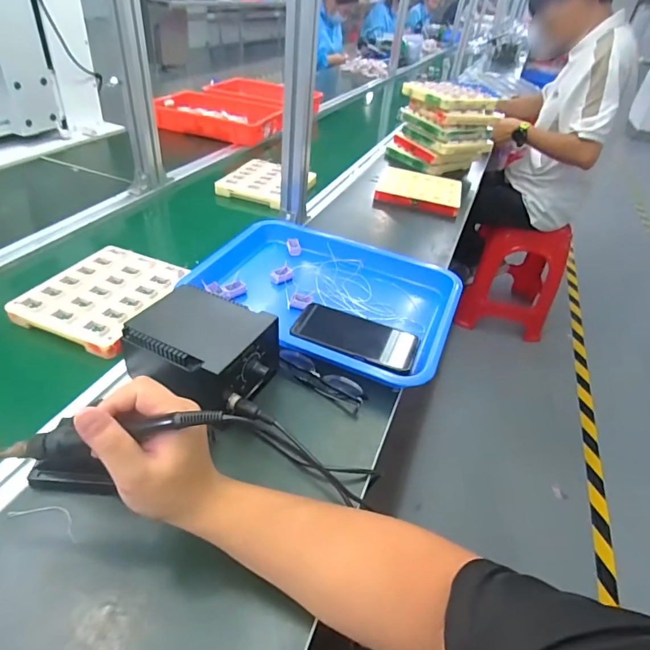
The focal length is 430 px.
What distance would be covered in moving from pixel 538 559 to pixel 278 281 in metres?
1.180

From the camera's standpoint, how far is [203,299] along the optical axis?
53.3 centimetres

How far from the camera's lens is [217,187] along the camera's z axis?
3.200 ft

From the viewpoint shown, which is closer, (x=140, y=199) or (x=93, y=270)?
(x=93, y=270)

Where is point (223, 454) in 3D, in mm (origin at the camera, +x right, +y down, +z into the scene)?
(-112, 143, 477)

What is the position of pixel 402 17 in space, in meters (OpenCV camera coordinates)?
(0.355, -1.406, 1.975)

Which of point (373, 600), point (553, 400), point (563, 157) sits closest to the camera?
point (373, 600)

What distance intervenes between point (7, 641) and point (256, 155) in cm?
107.9

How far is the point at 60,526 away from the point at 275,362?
0.878 ft

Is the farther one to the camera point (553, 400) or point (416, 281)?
point (553, 400)

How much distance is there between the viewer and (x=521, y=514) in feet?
4.500

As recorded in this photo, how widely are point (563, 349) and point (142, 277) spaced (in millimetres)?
1717

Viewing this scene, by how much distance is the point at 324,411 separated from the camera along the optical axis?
537 millimetres

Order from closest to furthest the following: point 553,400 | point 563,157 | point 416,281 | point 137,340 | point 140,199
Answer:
point 137,340
point 416,281
point 140,199
point 563,157
point 553,400

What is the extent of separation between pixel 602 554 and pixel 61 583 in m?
1.355

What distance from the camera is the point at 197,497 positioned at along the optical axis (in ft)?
1.081

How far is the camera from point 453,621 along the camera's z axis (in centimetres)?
31.5

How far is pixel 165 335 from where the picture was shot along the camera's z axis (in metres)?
0.474

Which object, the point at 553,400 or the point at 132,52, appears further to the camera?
the point at 553,400

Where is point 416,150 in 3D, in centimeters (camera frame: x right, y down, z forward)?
(25.2, -47.8, 118.5)

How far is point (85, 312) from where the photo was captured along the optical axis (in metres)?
0.594

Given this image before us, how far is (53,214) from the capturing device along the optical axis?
1.137m

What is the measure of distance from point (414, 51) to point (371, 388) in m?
2.537
